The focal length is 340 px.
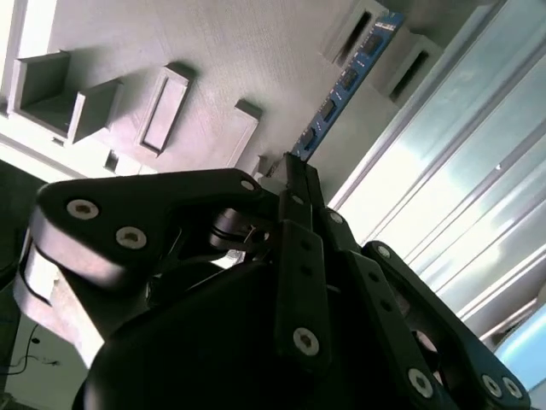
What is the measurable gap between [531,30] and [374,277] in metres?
0.189

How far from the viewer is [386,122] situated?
21.2cm

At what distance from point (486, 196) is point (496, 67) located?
3.46 inches

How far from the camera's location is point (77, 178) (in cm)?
25.8

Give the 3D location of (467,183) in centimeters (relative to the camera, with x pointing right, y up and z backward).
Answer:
(13.8, 1.3, -23.6)

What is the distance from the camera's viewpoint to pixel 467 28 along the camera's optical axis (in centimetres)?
19.0

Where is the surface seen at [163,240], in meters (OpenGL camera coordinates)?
(-0.026, -0.009, -0.080)

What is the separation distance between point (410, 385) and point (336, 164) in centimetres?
17.5

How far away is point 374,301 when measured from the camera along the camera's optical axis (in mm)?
86

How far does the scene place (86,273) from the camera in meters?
0.070

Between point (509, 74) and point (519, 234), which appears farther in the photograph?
point (519, 234)

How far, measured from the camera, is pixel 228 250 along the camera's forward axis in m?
0.114

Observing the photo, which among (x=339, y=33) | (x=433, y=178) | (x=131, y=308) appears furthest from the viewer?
(x=433, y=178)

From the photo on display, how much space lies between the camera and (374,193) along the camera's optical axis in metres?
0.245

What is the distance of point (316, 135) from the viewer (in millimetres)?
168

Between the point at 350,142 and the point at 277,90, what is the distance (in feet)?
0.188

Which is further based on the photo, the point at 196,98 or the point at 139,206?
the point at 196,98

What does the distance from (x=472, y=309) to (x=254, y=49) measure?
0.275 meters

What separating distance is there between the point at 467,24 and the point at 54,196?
21.9cm

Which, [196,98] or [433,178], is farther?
[433,178]

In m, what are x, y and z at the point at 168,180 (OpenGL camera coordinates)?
(-0.030, 0.006, -0.099)

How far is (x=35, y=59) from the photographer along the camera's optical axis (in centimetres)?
18.3

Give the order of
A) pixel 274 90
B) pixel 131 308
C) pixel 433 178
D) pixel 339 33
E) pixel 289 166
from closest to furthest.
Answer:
pixel 131 308, pixel 289 166, pixel 339 33, pixel 274 90, pixel 433 178
